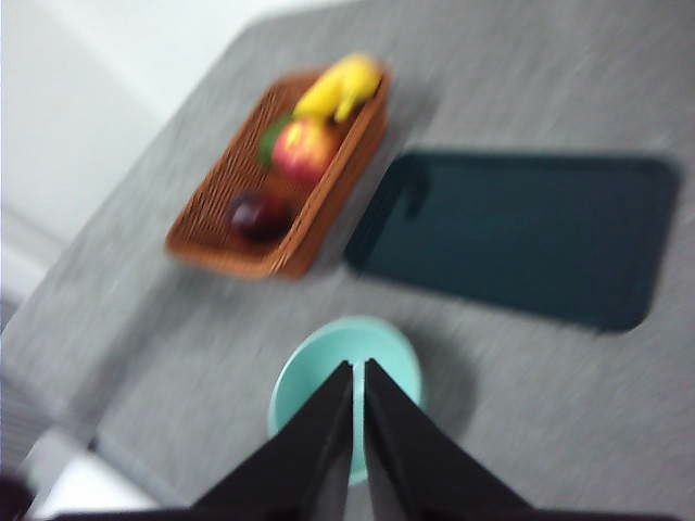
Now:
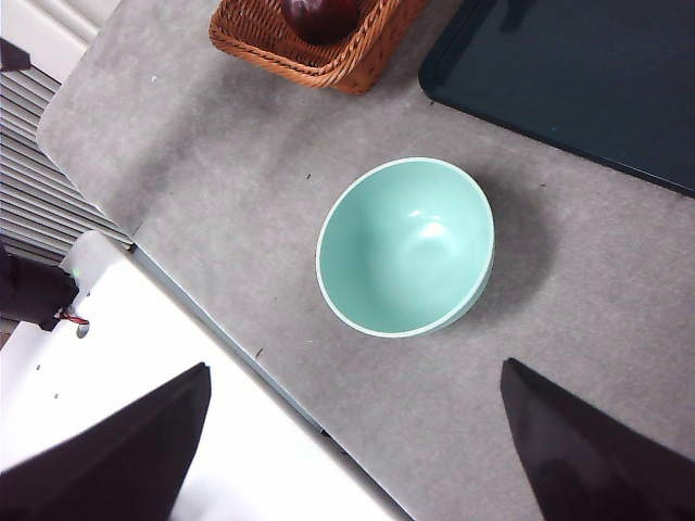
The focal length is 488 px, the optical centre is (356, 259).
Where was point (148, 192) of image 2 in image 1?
[109, 386]
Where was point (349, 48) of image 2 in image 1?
[285, 241]
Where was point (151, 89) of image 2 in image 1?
[111, 296]
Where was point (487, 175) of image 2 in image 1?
[410, 328]
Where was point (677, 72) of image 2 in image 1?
[535, 231]
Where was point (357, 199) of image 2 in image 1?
[302, 363]
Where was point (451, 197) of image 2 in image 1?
[381, 349]
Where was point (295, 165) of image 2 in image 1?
[247, 343]
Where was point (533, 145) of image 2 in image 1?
[443, 299]
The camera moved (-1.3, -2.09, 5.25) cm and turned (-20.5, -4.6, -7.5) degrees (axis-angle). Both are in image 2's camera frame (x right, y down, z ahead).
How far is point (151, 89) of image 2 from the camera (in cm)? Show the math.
Match in image 1: (111, 296)
Lens distortion: small
With the camera's turn undone = (111, 296) rotated by (20.5, 4.6, 7.5) degrees = (157, 89)
Parallax in x = 157 - 151 = 6 px, too small to triangulate
Estimated depth ~ 59.6 cm
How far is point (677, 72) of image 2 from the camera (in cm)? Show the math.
Match in image 1: (535, 231)
Lens distortion: small
With the camera's turn undone = (535, 231) rotated by (20.5, 4.6, 7.5) degrees = (613, 71)
Parallax in x = 613 - 677 = -64 px
Pixels from centre = 613 - 356 = 257 px
Depth = (focal length * move right - pixels from centre * move ahead) / parallax = (488 * (-1.3) - 257 * 5.25) / (-64) = (-634.4 - 1349.25) / (-64) = -1983.65 / (-64) = 31.0 cm
